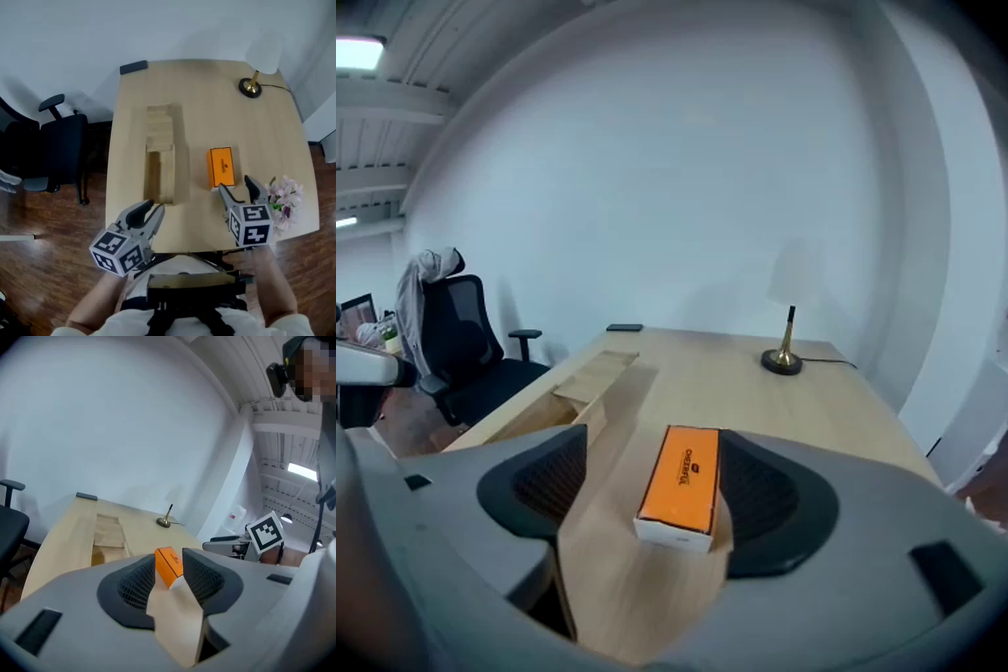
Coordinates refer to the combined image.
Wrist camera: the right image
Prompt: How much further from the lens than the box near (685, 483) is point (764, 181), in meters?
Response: The additional distance from the camera to point (764, 181), beyond the box near (685, 483), is 0.389 metres.

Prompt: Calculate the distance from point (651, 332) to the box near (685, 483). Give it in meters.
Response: Between point (651, 332) and the box near (685, 483), the distance is 0.691 metres.

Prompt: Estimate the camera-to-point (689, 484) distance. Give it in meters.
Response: In camera coordinates, point (689, 484) has a depth of 0.208 metres.

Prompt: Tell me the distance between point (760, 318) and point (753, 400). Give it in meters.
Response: Point (753, 400) lies at a distance from point (760, 318) of about 0.438 metres.

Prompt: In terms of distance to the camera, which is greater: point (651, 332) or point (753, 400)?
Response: Of point (651, 332) and point (753, 400), the more remote from the camera is point (651, 332).

